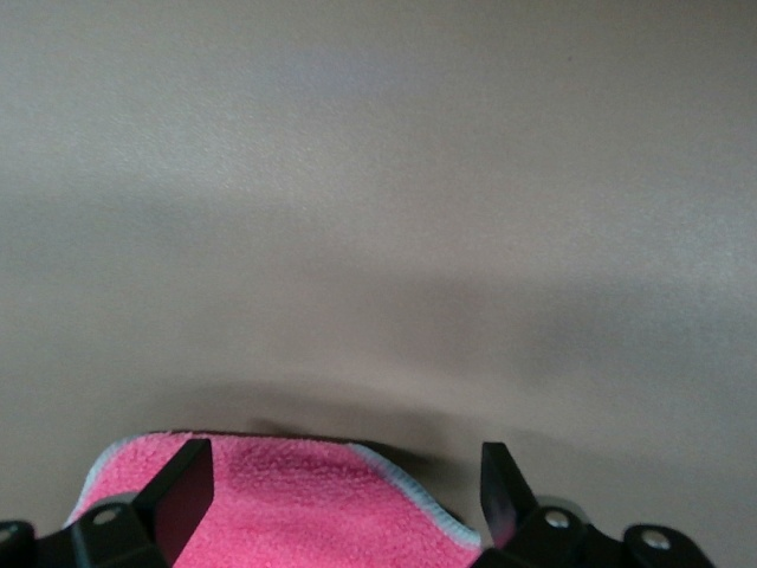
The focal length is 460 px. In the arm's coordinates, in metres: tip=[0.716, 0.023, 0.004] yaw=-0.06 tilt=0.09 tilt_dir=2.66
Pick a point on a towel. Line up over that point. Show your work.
Towel: pixel (303, 503)
Where the gripper would land: (351, 452)
Offset right in the image: about -0.017 m
Offset up in the image: about -0.018 m
Image right, in the arm's axes = (cos(yaw), sin(yaw)) = (cos(-0.06), sin(-0.06)) = (0.998, -0.060)
Image up, in the arm's axes = (-sin(yaw), cos(yaw)) = (0.060, 0.998)
Move = offset right * image right + offset up * image up = -0.017 * (0.998, -0.060) + (-0.018) * (0.060, 0.998) = (-0.018, -0.017) m
Target = tip + move = (0.716, 0.023) + (-0.018, -0.017) = (0.698, 0.006) m
Length of the move = sqrt((-0.018)^2 + (-0.017)^2) = 0.025 m
Lined up before moving (within 0.02 m)? 0.025 >= 0.02, so no
